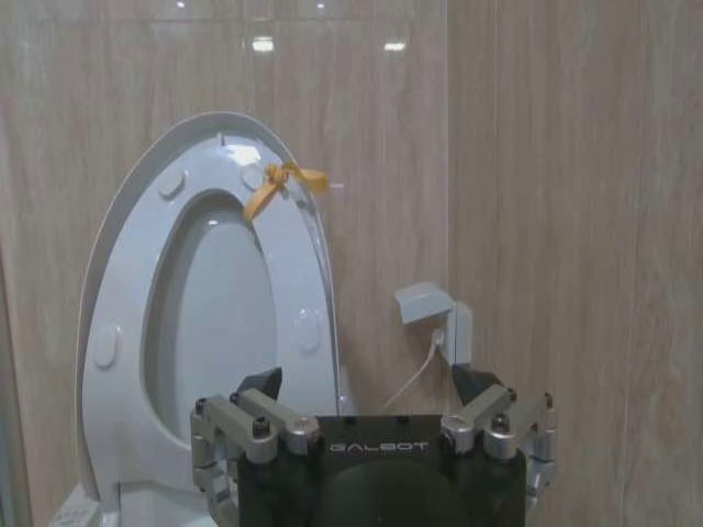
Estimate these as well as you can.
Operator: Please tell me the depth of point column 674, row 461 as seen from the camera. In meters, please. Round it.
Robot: Approximately 0.32 meters.
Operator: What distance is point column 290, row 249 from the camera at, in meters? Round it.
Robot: It's about 0.55 meters away.
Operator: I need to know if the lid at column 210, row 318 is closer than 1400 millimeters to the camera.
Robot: Yep.
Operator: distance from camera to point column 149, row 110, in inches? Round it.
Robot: I'd estimate 33 inches.
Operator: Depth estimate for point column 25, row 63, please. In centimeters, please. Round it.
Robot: 80 centimeters.
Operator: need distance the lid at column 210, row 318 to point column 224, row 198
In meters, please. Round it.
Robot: I get 0.15 meters.
